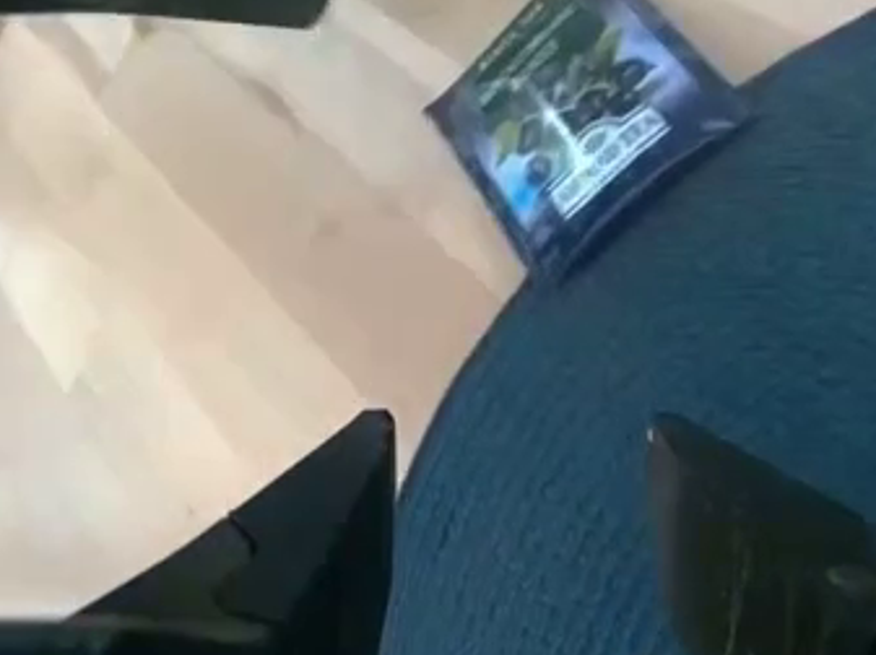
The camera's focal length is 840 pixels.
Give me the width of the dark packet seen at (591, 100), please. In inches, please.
2.5 inches
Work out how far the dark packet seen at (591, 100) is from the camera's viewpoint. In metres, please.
0.215 metres
